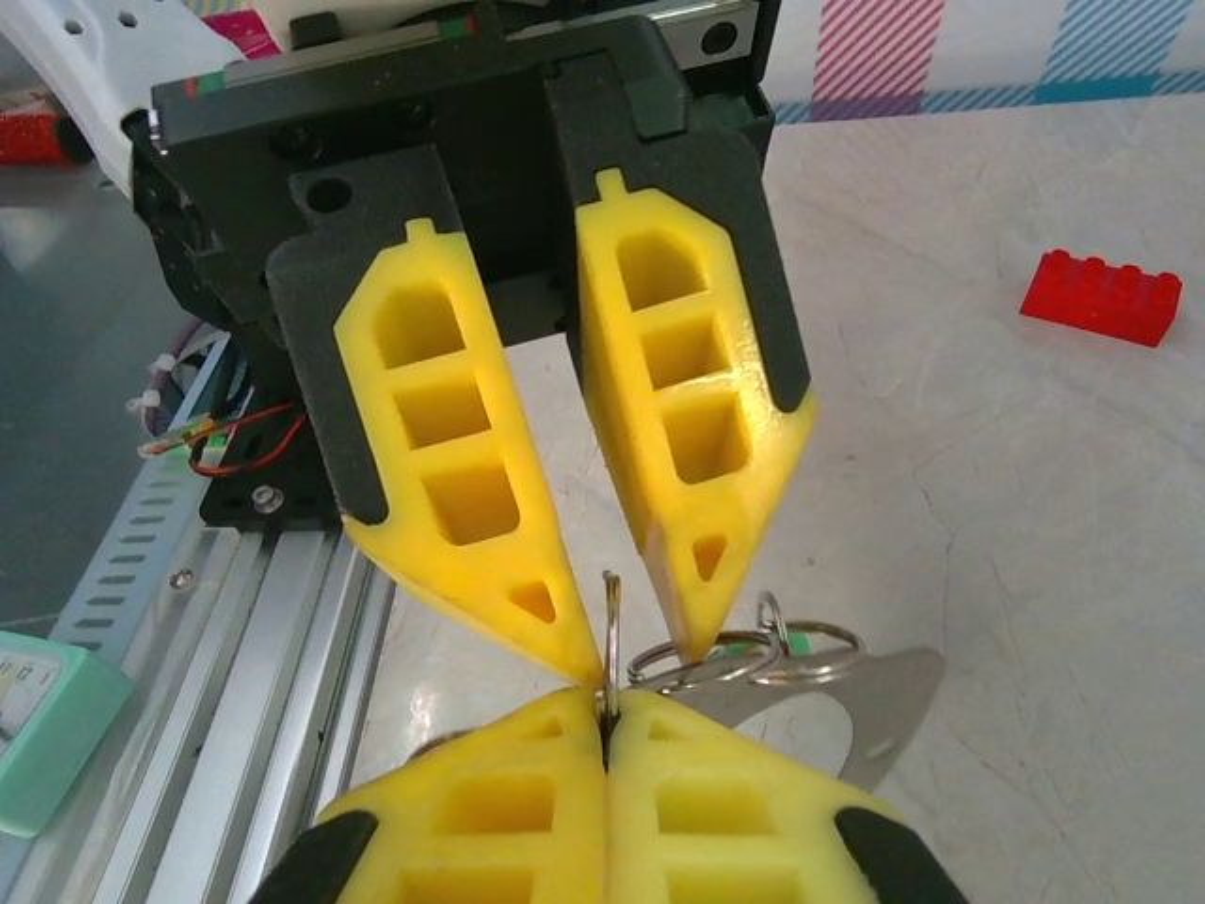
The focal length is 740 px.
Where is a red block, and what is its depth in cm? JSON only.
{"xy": [1123, 302], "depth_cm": 35.9}
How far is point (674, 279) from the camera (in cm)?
10.5
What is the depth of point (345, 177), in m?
0.104
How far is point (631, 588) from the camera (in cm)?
30.6
